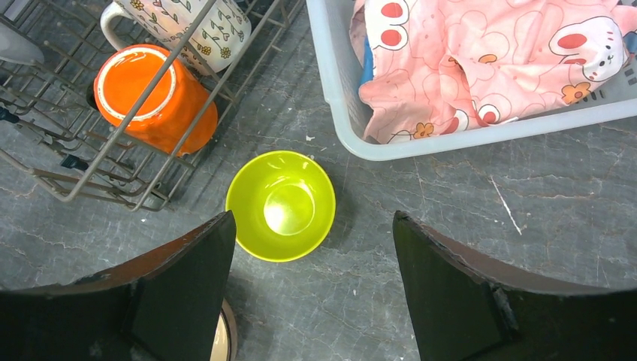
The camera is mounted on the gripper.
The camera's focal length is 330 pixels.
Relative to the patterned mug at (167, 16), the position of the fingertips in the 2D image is lower.
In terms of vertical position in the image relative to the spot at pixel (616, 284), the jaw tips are further up.
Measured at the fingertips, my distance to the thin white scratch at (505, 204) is 28.7 cm.
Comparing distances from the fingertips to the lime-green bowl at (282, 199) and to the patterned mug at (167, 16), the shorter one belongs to the lime-green bowl.
